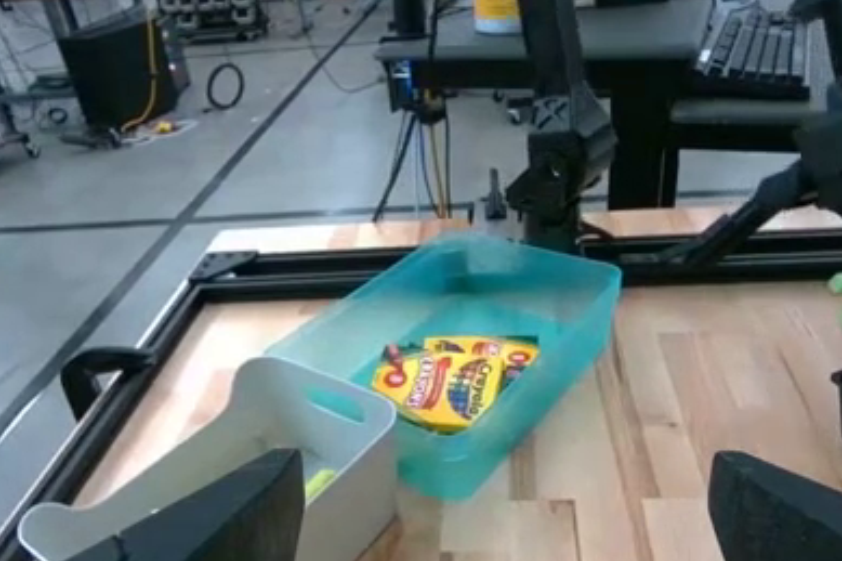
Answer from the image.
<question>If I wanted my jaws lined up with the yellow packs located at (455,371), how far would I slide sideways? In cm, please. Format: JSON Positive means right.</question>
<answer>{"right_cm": -0.2}</answer>
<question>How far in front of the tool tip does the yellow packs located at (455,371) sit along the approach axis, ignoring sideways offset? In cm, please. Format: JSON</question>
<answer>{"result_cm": 41.8}</answer>
